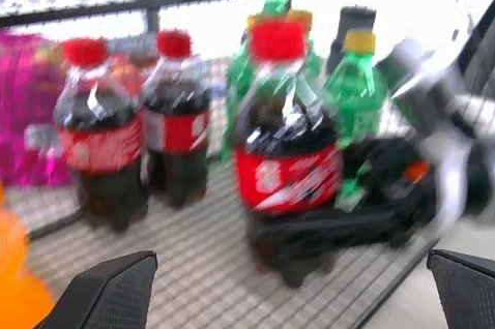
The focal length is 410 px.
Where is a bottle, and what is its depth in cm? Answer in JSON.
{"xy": [95, 113], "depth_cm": 29.4}
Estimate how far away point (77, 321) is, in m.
0.067
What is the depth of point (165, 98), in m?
0.329
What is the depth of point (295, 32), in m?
0.229
